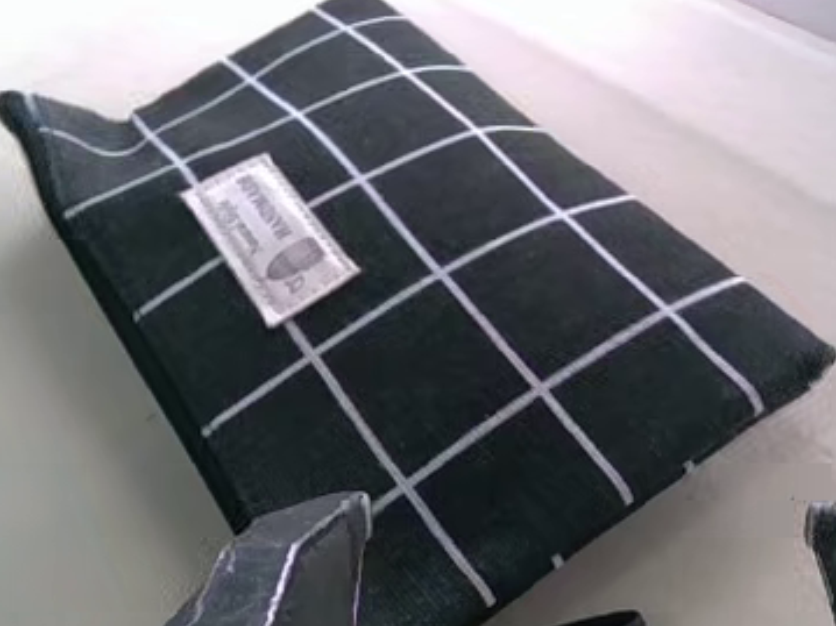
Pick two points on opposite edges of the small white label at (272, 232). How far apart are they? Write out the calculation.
Physical size ≈ 2.3 cm
Edge pixels: (228, 262), (307, 209)
Apparent size = √((307 − 228)² + (262 − 209)²) = 95 px
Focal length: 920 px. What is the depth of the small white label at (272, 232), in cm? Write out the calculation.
Distance from the camera = focal length × physical size ÷ apparent size = 920 × 2.3 ÷ 95 = 22.3 cm
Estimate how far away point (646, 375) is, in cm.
18.4
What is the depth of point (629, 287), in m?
0.197
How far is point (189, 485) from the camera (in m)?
0.209
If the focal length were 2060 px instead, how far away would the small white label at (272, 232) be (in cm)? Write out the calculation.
Distance from the camera = focal length × physical size ÷ apparent size = 2060 × 2.3 ÷ 95 = 49.9 cm
